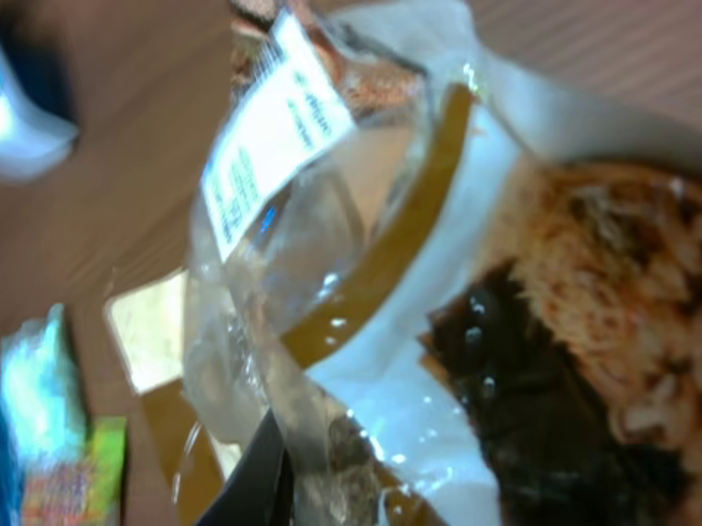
Q1. Tell me: pixel (x=54, y=133) or pixel (x=8, y=171), which is nearer the camera?
A1. pixel (x=54, y=133)

Q2. How far is it from pixel (x=28, y=347) over to pixel (x=127, y=252)? Roughly is fine.
A2. 5 inches

Q3. What is the depth value of pixel (x=127, y=252)? Roughly is fine.
A3. 16 inches

Q4. From where this photo was taken, how far away is pixel (x=179, y=344)? Roughly is fine.
A4. 15 inches

Q5. What's the depth to pixel (x=41, y=441)? Roughly is fine.
A5. 17 inches

Q6. I'd like the distance from the camera to pixel (x=28, y=347). Roughly is fine.
A6. 17 inches

